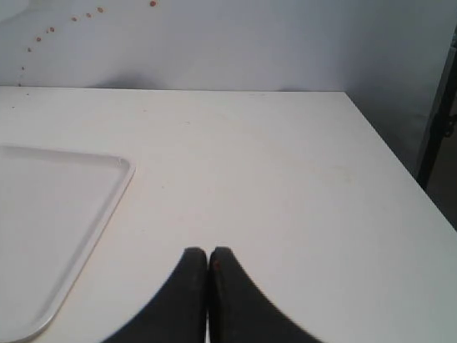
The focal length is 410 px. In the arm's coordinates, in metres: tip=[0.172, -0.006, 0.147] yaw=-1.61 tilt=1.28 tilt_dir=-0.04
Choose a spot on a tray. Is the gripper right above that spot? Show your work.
Tray: at (18, 229)
Spot straight below the gripper: below the image
Error right in the image ≈ -0.174 m
Error up in the image ≈ 0.221 m
Image right, in the arm's axes = (cos(yaw), sin(yaw)) = (cos(-1.61), sin(-1.61)) = (-0.039, -0.999)
Image up, in the arm's axes = (-sin(yaw), cos(yaw)) = (0.999, -0.039)
Move = error right * image right + error up * image up = -0.174 * (-0.039, -0.999) + 0.221 * (0.999, -0.039) = (0.228, 0.165) m
Goal = tip + move = (0.172, -0.006) + (0.228, 0.165) = (0.400, 0.159) m
Length of the move = sqrt(0.228^2 + 0.165^2) = 0.281 m
Lined up (within 0.02 m)? 0.281 >= 0.02, so no
